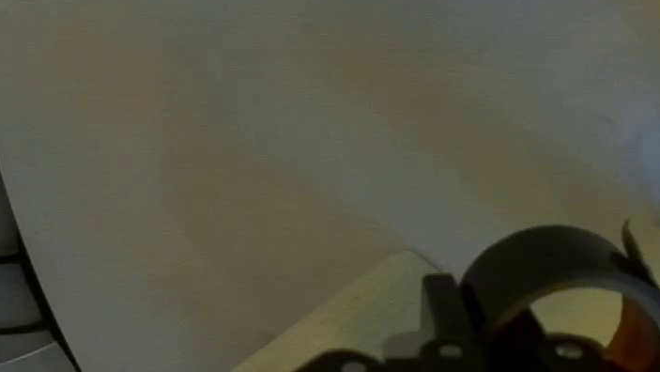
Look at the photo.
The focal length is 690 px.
**Question:** How much distance separates the camera from the dark tape roll at 549,254, in m? Use a full sentence.
**Answer:** From the viewpoint of this photo, the dark tape roll at 549,254 is 0.152 metres away.

**Question:** the depth at the point at 552,202, in m? Answer in a sentence.
**Answer:** The camera's distance to the point at 552,202 comes out to 0.327 metres.

**Question:** Verify: the point at 489,194 has smaller depth from the camera than the point at 237,168. Write 1 for yes and 0 for no.
**Answer:** 1

**Question:** What's the distance from my viewpoint to the point at 384,14, in m? Use a full sentence.
**Answer:** From where the picture was taken, the point at 384,14 is about 0.346 metres away.

**Question:** How much distance lies between the point at 552,202 and the point at 628,173, point to point, in m? Use a full sentence.
**Answer:** In the real scene, the point at 552,202 and the point at 628,173 are separated by 0.042 metres, point to point.

**Question:** Do you think the point at 7,23 or the point at 359,255 is closer to the camera? Use a full sentence.
**Answer:** Comparing the point at 7,23 and the point at 359,255, the smaller distance from the camera belongs to the point at 359,255.

**Question:** camera to the point at 628,173 distance pls
(Unit: m) Use a full sentence.
**Answer:** From the viewpoint of this photo, the point at 628,173 is 0.294 metres away.

